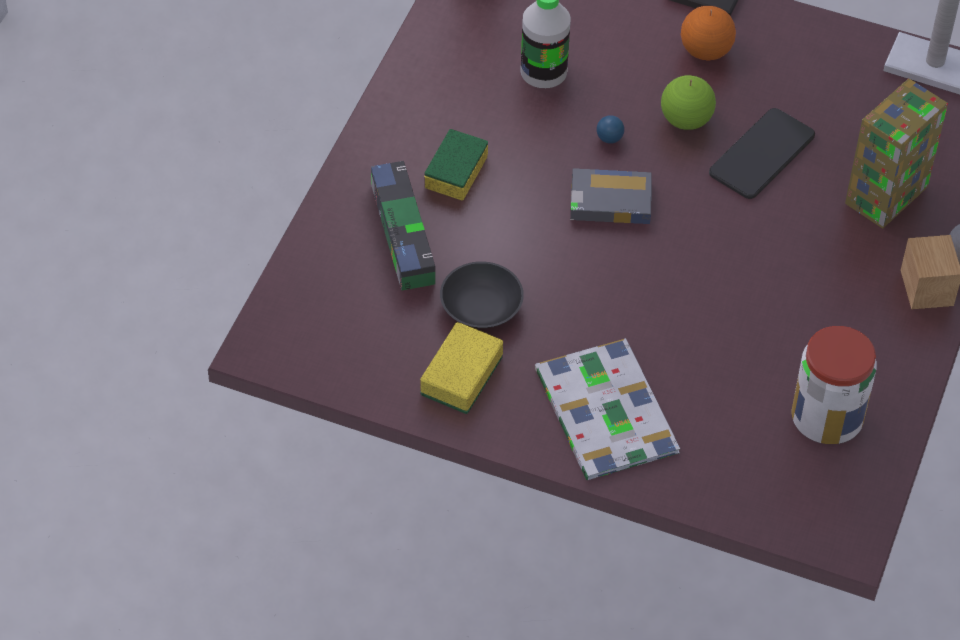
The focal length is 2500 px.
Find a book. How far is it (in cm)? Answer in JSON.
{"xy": [606, 409], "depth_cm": 307.6}
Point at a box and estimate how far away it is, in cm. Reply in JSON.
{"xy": [403, 225], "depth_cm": 321.0}
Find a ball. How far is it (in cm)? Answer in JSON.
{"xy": [610, 129], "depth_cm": 332.4}
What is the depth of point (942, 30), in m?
3.369
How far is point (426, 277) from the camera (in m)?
3.186
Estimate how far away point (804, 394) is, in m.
3.012
